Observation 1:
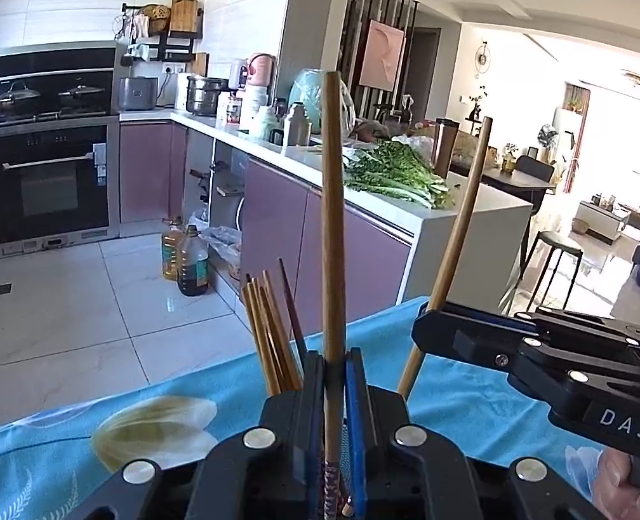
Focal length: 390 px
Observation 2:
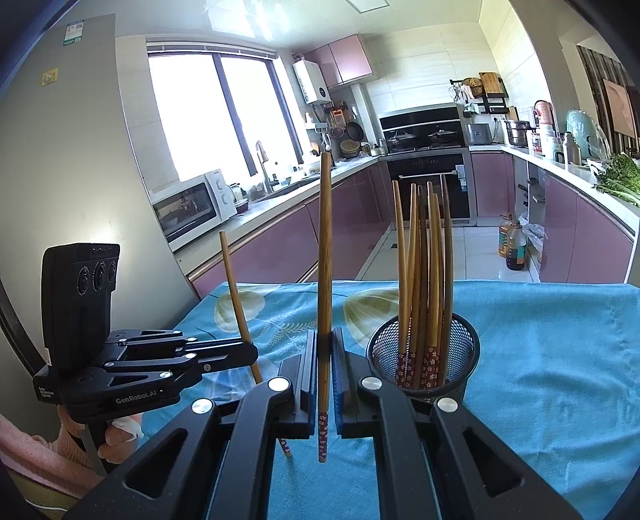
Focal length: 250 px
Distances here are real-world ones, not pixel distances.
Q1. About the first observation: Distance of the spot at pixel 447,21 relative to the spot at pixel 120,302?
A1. about 14.8 feet

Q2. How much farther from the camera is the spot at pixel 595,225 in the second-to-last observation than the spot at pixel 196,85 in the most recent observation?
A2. 8.5 feet

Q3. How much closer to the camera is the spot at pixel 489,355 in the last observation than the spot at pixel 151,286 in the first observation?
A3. 5.4 feet

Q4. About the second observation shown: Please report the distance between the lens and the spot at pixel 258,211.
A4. about 3.4 feet

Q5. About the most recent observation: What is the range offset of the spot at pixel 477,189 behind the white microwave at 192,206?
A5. about 3.1 feet

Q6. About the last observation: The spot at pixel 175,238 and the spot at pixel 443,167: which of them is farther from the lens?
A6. the spot at pixel 443,167

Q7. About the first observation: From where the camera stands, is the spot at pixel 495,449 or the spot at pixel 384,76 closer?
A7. the spot at pixel 495,449

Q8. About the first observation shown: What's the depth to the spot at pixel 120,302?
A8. about 5.6 feet

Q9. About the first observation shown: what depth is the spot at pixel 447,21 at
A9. about 12.7 feet

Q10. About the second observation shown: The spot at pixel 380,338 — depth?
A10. about 0.6 feet

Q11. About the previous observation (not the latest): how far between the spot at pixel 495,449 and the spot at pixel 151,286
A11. about 6.0 feet

